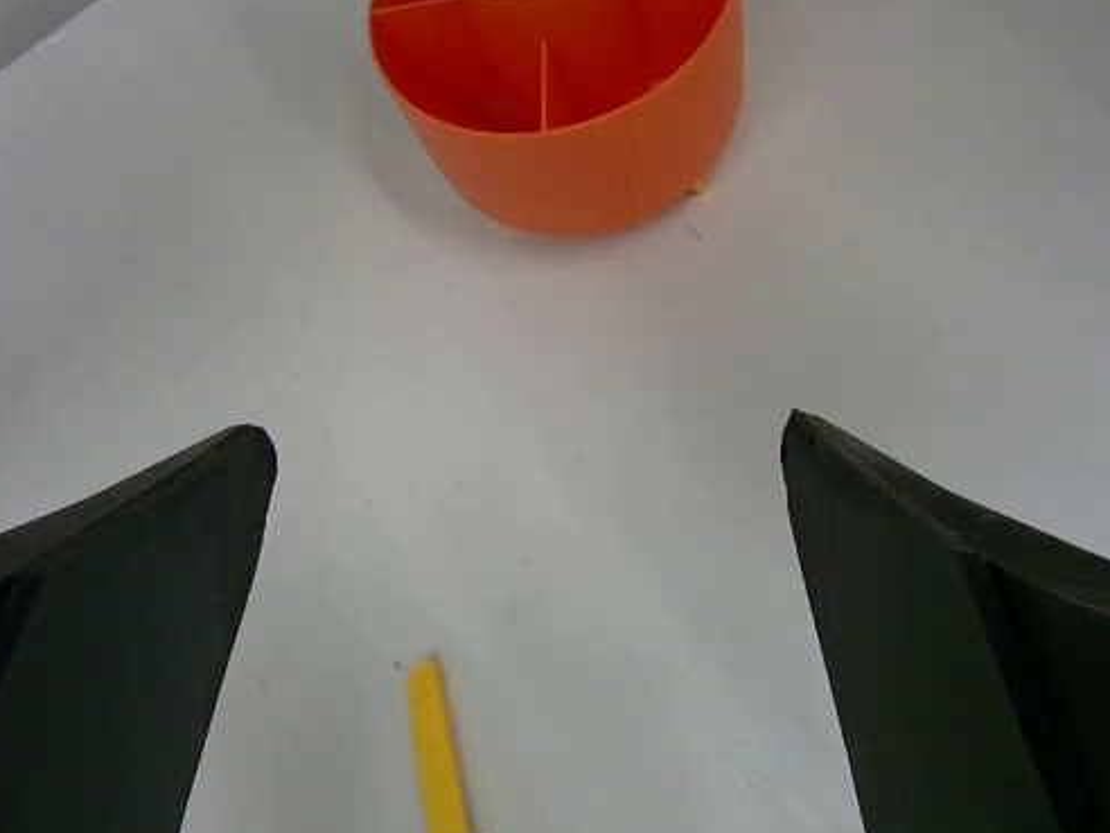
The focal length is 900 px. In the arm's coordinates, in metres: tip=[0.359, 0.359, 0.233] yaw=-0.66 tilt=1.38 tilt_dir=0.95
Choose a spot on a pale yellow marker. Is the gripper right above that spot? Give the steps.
Pale yellow marker: at (441, 779)
Going straight down, the gripper lands at: (663, 643)
Offset right in the image ≈ -0.081 m
Offset up in the image ≈ -0.044 m
Image right, in the arm's axes = (cos(yaw), sin(yaw)) = (cos(-0.66), sin(-0.66)) = (0.790, -0.613)
Image up, in the arm's axes = (-sin(yaw), cos(yaw)) = (0.613, 0.790)
Move = offset right × image right + offset up × image up = -0.081 × (0.790, -0.613) + (-0.044) × (0.613, 0.790) = (-0.091, 0.015) m
Target = tip + move = (0.359, 0.359) + (-0.091, 0.015) = (0.268, 0.374) m
Length of the move = √((-0.091)² + 0.015²) = 0.092 m
Lined up (within 0.02 m)? 0.092 ≥ 0.02, so no
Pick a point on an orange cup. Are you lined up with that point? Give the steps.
Orange cup: at (556, 23)
Going straight down, the gripper lands at: (663, 643)
Offset right in the image ≈ -0.012 m
Offset up in the image ≈ 0.198 m
Image right, in the arm's axes = (cos(yaw), sin(yaw)) = (cos(-0.66), sin(-0.66)) = (0.790, -0.613)
Image up, in the arm's axes = (-sin(yaw), cos(yaw)) = (0.613, 0.790)
Move = offset right × image right + offset up × image up = -0.012 × (0.790, -0.613) + 0.198 × (0.613, 0.790) = (0.112, 0.164) m
Target = tip + move = (0.359, 0.359) + (0.112, 0.164) = (0.471, 0.523) m
Length of the move = √(0.112² + 0.164²) = 0.199 m
Lined up (within 0.02 m)? 0.199 ≥ 0.02, so no
